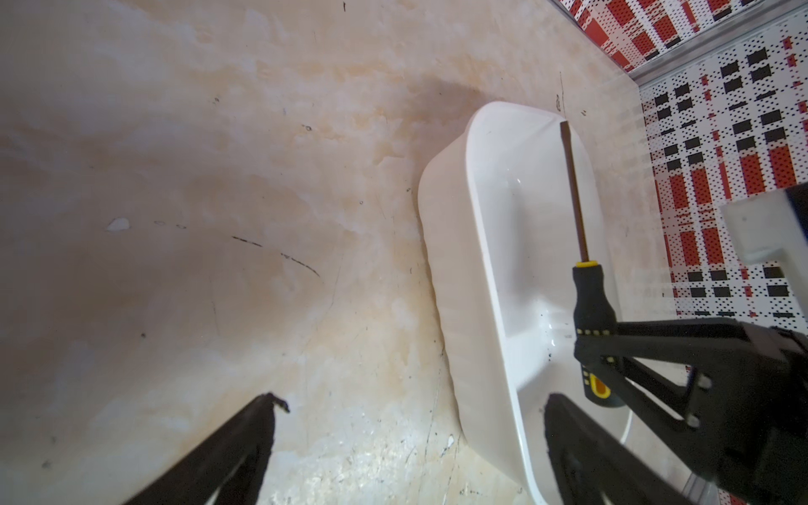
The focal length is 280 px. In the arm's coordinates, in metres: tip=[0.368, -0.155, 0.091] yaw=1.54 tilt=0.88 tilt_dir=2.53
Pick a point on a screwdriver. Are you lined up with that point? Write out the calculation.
Screwdriver: pixel (593, 314)
Spot straight below the gripper: (325, 377)
Gap right in the picture: about 0.166 m
Gap up in the picture: about 0.032 m
Picture right, in the arm's axes = (cos(yaw), sin(yaw)) = (cos(1.54), sin(1.54)) = (0.031, 1.000)
Picture up, in the arm's axes = (-sin(yaw), cos(yaw)) = (-1.000, 0.031)
Move = gap right * picture right + gap up * picture up = 0.166 * (0.031, 1.000) + 0.032 * (-1.000, 0.031) = (-0.027, 0.167) m
Target = tip + move = (0.368, -0.155) + (-0.027, 0.167) = (0.341, 0.012) m
Length of the move = sqrt((-0.027)^2 + 0.167^2) = 0.169 m
Lined up (within 0.02 m)? 0.169 >= 0.02, so no
